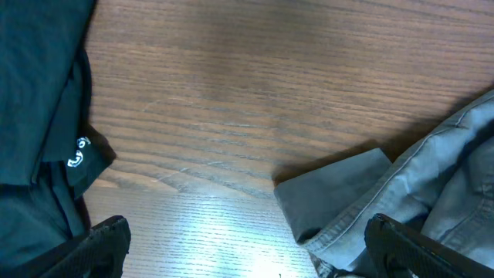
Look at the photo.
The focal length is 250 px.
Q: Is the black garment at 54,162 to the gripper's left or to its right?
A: left
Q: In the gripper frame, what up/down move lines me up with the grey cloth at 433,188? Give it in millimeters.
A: down 72
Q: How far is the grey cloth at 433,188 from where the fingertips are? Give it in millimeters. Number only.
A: 221
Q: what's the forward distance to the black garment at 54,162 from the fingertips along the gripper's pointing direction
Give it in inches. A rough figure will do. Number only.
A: 5
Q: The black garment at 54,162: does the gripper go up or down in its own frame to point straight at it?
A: down
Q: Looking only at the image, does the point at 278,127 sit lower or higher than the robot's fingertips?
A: higher
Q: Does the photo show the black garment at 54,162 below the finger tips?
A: no
